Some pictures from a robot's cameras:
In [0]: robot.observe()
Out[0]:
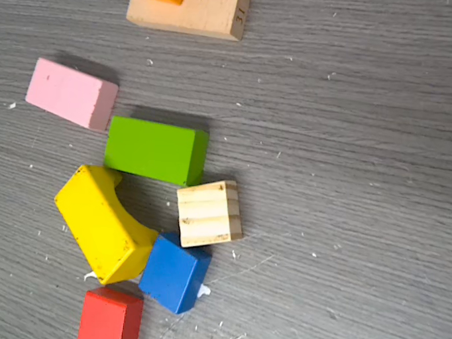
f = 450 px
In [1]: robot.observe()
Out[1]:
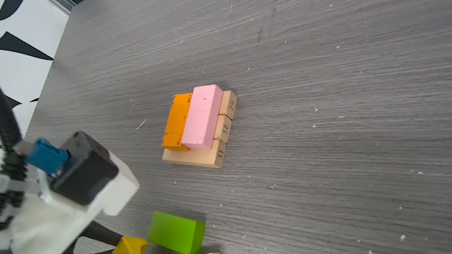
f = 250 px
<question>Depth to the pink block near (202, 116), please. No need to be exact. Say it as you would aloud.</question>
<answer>Twenty-five centimetres</answer>
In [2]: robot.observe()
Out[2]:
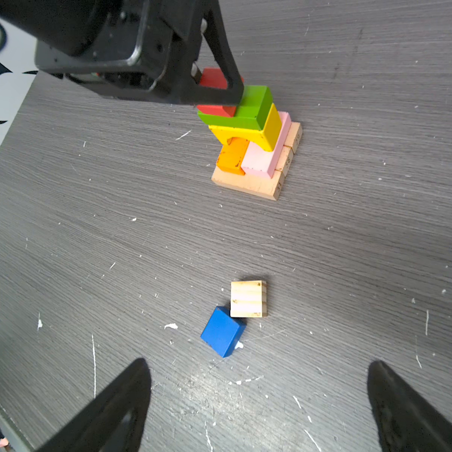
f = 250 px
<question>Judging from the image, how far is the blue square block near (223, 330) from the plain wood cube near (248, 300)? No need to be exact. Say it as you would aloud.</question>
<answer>Three centimetres</answer>
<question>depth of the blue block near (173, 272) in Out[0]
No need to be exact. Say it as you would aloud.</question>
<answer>Twenty-three centimetres</answer>
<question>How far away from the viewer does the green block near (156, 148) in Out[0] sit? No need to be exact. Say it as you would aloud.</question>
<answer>Twenty-five centimetres</answer>
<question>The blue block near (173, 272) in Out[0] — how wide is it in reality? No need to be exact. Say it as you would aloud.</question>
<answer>Three centimetres</answer>
